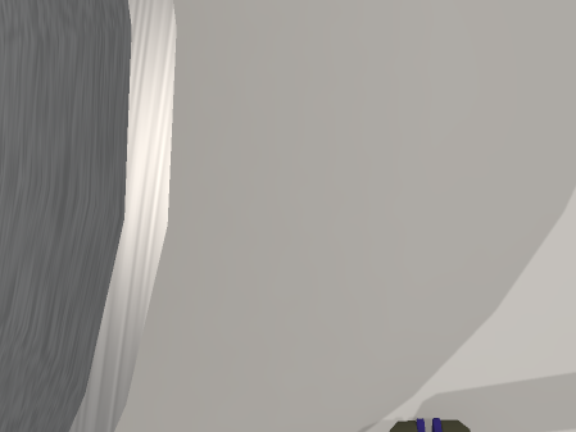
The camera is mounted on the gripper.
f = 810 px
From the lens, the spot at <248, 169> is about 92 mm away.
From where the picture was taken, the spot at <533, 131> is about 94 mm away.
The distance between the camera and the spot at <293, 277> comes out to 94 mm.
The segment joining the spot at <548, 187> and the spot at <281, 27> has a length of 36 mm.
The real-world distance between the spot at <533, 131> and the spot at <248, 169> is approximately 34 mm.
